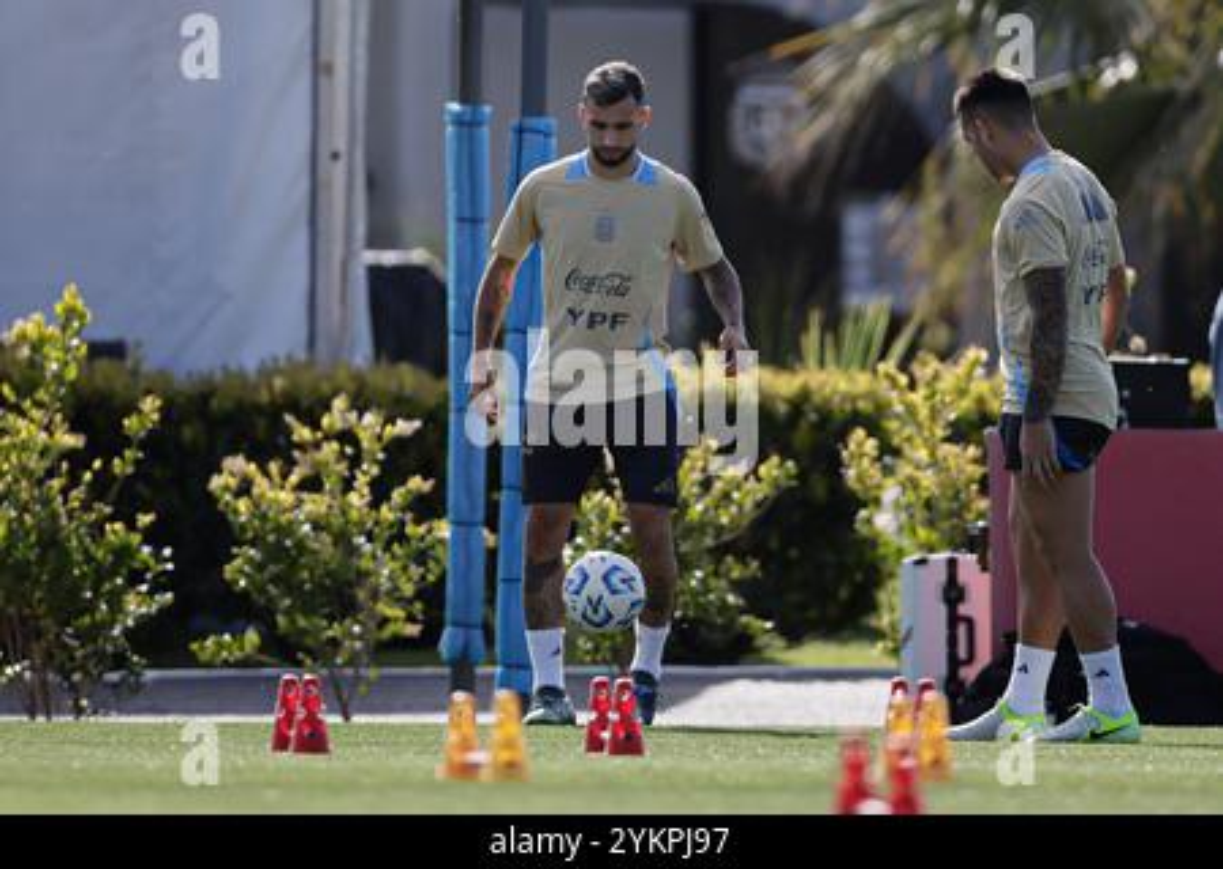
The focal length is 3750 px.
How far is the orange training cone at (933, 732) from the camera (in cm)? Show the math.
Edge pixels: (929, 685), (935, 779)
Real size ~ 22.4 cm
Size in the image = sqrt((935 - 929)**2 + (779 - 685)**2) = 94 px
Depth = focal length * real size / size in the image = 3750 * 22.4 / 94 = 893.6 cm
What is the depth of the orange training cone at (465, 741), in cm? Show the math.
Edge pixels: (470, 693), (460, 780)
Real size ~ 20.6 cm
Size in the image = sqrt((470 - 460)**2 + (780 - 693)**2) = 88 px
Depth = focal length * real size / size in the image = 3750 * 20.6 / 88 = 877.8 cm
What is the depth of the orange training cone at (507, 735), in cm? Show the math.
Edge pixels: (507, 690), (507, 781)
Real size ~ 20.8 cm
Size in the image = 781 - 690 = 91 px
Depth = focal length * real size / size in the image = 3750 * 20.8 / 91 = 857.1 cm
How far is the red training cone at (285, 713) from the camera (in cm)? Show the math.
Edge pixels: (291, 673), (280, 752)
Real size ~ 21.7 cm
Size in the image = sqrt((291 - 280)**2 + (752 - 673)**2) = 80 px
Depth = focal length * real size / size in the image = 3750 * 21.7 / 80 = 1017.2 cm
